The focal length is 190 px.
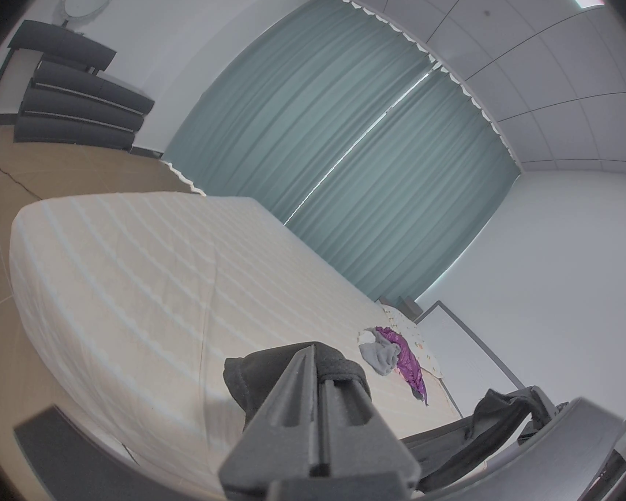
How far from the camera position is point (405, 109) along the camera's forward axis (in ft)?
4.901

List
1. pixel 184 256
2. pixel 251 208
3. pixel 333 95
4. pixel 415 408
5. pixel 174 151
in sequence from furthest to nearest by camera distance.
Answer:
pixel 174 151 > pixel 333 95 > pixel 251 208 > pixel 415 408 > pixel 184 256

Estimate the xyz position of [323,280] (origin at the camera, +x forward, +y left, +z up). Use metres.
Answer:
(1.145, -0.066, -0.185)

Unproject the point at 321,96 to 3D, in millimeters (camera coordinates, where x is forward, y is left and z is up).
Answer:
(1516, -74, 1482)

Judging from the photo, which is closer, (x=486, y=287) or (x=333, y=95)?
(x=486, y=287)

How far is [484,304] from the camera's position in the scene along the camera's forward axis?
119.8 cm

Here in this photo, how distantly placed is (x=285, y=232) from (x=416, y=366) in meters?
1.211

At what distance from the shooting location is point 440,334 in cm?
136.7

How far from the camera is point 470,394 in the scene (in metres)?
0.803

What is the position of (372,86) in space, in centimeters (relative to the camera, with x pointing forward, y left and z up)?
(145.5, -56.7, 162.0)

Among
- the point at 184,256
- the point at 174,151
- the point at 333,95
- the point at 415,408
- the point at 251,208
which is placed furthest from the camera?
the point at 174,151

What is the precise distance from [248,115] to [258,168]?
56.4 cm

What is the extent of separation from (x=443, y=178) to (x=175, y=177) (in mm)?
2813

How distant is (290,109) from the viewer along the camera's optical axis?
1565 millimetres

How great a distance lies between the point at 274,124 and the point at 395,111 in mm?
1185

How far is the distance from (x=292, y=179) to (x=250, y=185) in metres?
0.423

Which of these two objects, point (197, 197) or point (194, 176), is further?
point (194, 176)

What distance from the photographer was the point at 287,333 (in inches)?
20.40

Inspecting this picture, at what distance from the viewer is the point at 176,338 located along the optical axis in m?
0.277

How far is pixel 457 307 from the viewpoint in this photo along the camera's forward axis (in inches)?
56.24

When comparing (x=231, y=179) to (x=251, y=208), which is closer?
(x=251, y=208)

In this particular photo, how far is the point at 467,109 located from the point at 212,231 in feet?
8.759

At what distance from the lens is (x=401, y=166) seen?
64.91 inches
